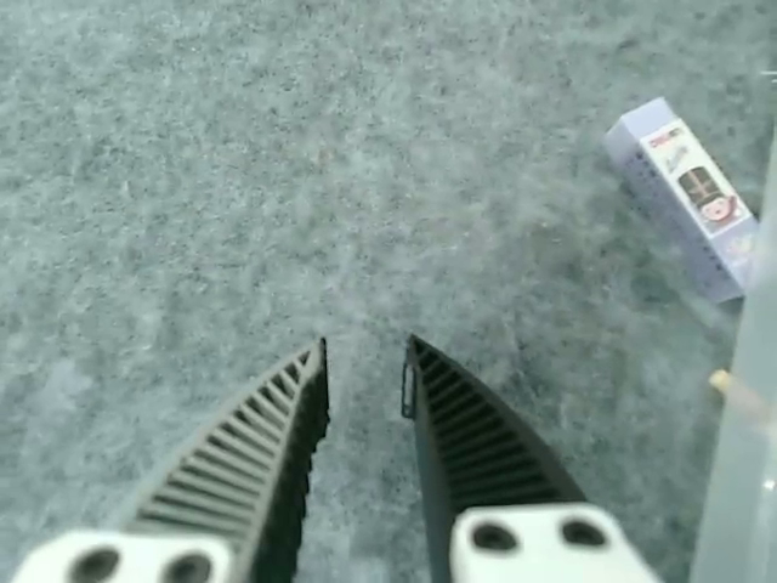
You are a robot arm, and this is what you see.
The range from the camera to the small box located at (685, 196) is 0.16 m.
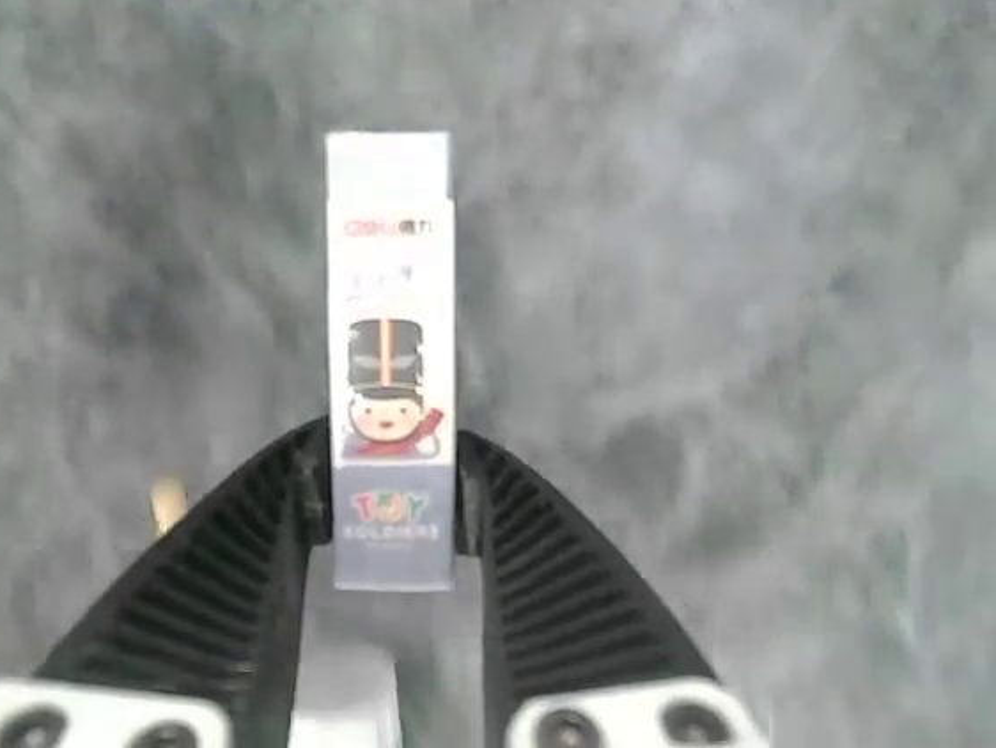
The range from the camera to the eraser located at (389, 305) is 0.11 m.
